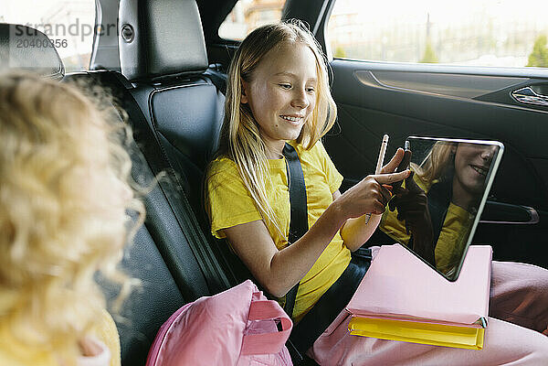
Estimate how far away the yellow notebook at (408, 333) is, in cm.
101.9
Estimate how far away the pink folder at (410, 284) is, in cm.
111.7
